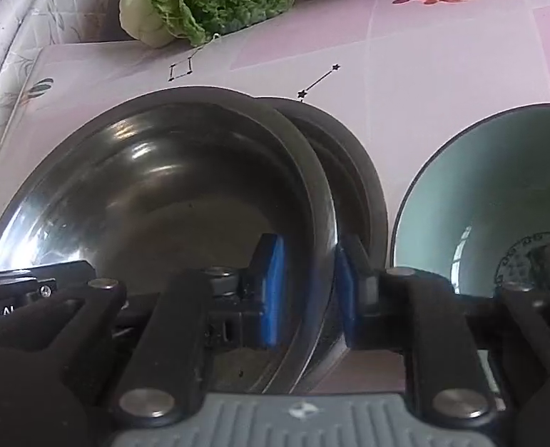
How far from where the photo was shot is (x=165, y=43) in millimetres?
479

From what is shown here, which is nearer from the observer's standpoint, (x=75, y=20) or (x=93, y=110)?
(x=93, y=110)

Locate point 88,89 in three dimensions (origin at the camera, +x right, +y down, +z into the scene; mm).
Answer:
(-171, -116, 455)

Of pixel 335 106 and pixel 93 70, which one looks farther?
pixel 93 70

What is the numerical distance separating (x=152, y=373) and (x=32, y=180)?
0.180 m

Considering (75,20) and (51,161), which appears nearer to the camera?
(51,161)

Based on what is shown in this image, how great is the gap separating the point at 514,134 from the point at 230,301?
0.148 m

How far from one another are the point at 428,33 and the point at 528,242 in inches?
5.96

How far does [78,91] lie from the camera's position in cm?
46.1

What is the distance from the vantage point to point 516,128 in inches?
7.71

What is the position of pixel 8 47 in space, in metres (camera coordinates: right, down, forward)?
(-0.349, -0.212, 0.603)

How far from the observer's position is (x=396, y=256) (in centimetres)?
19.5

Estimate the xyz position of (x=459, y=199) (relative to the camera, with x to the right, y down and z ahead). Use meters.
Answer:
(0.074, -0.008, 0.209)

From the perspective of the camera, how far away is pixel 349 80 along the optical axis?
0.309 metres

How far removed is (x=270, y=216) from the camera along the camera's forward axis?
7.80 inches

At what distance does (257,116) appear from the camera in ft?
0.620

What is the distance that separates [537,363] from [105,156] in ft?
0.644

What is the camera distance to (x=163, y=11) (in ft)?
1.378

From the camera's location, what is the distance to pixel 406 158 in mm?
273

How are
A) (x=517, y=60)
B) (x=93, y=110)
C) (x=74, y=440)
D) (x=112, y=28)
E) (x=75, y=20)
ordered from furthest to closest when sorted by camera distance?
(x=75, y=20), (x=112, y=28), (x=93, y=110), (x=517, y=60), (x=74, y=440)

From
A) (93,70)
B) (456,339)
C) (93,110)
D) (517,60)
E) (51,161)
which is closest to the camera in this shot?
(456,339)

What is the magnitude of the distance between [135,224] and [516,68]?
0.213m

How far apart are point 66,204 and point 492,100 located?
0.219m
